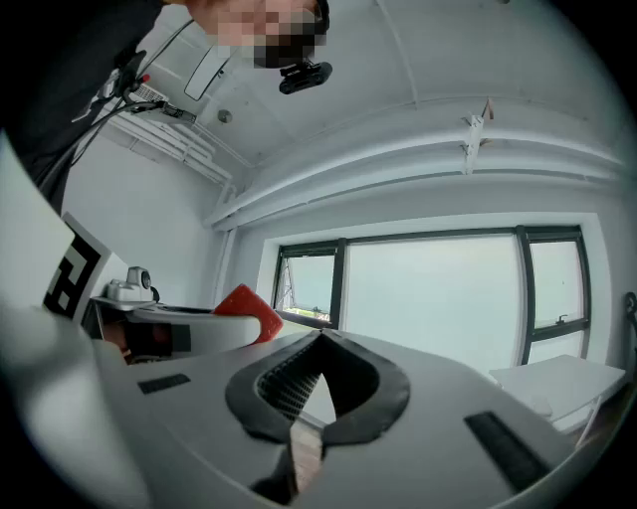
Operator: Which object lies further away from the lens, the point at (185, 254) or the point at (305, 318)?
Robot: The point at (185, 254).
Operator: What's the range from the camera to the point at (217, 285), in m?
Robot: 1.81m.
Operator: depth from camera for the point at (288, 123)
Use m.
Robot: 1.53m.
